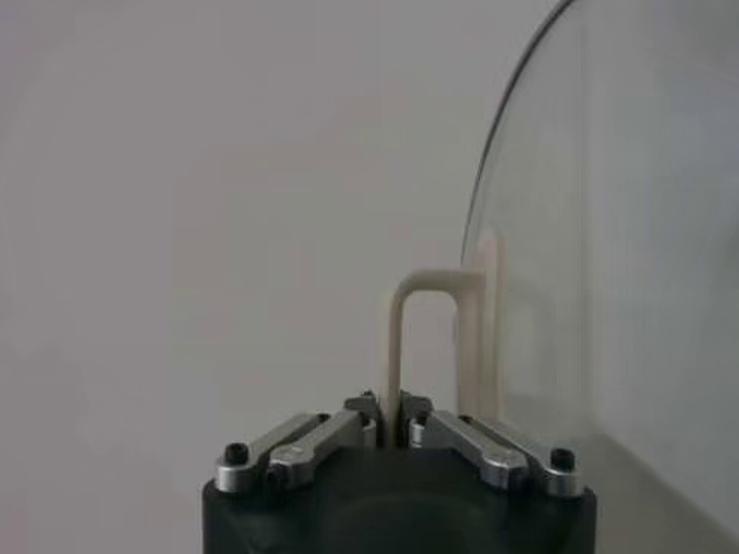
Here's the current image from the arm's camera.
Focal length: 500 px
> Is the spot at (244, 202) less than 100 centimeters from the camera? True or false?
True
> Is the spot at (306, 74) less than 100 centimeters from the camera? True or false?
True
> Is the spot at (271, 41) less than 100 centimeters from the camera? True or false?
True
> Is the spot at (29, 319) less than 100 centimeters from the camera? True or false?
True
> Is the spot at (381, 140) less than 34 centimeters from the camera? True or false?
False
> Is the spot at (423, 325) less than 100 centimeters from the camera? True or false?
True
